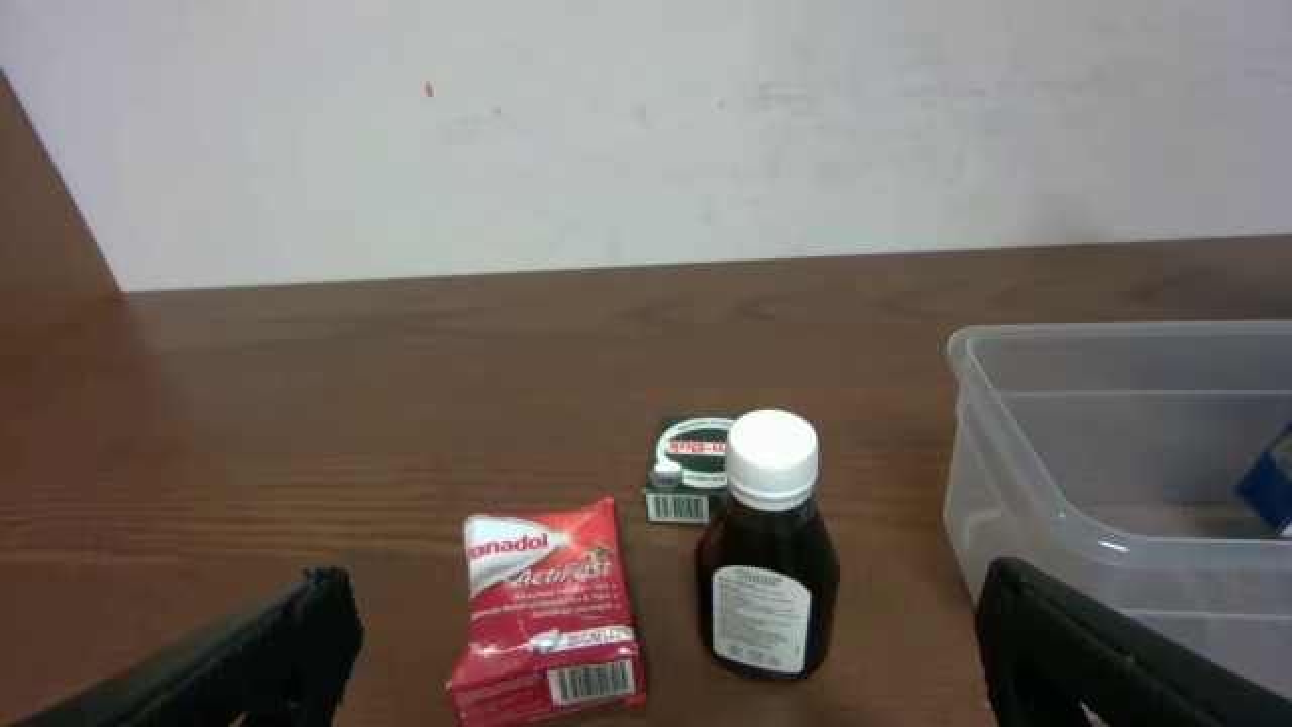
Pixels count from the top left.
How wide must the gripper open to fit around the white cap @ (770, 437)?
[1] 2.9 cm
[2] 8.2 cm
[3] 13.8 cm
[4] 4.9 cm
1

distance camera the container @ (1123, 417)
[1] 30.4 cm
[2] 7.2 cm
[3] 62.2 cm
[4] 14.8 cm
1

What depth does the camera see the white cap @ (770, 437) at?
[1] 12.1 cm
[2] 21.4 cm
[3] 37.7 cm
2

